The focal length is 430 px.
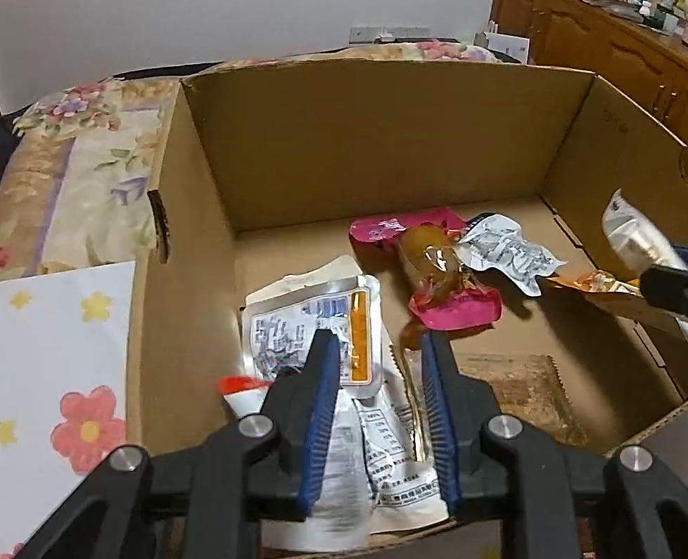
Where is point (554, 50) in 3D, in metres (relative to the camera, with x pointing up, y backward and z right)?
(0.978, -1.516, 0.903)

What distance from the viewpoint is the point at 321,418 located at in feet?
0.304

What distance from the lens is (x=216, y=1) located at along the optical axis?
1.531m

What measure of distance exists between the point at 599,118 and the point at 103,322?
38.5 centimetres

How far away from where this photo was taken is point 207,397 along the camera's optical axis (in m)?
0.154

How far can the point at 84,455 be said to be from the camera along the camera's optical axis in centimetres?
19.5

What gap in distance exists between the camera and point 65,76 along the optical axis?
1.548 metres

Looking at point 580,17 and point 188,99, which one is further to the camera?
point 580,17

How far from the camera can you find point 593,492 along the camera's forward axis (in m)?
0.062

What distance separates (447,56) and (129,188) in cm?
97.7

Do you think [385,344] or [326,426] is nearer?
[326,426]

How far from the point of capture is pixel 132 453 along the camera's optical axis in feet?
0.232

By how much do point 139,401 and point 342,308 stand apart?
0.145 metres

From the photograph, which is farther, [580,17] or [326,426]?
[580,17]

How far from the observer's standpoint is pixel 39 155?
744mm

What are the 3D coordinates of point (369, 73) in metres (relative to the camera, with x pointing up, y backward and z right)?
(0.124, -0.239, 0.014)
